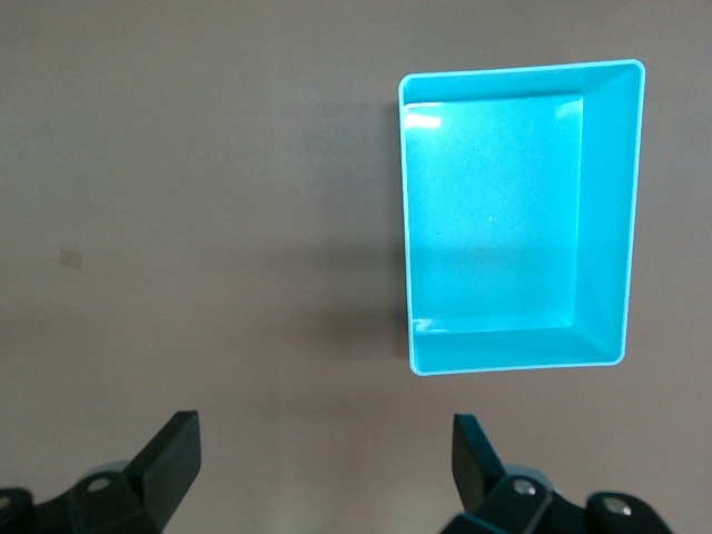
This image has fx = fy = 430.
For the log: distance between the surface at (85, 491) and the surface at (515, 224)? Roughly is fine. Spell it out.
fifty-three centimetres

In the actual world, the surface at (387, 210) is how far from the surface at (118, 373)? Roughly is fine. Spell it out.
forty-four centimetres

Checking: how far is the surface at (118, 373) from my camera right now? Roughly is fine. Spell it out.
sixty centimetres

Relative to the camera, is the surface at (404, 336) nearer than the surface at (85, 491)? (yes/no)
no

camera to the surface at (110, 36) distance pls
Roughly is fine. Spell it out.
fifty-one centimetres

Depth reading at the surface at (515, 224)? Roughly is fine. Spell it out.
fifty-five centimetres

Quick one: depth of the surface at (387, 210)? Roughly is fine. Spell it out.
fifty-five centimetres

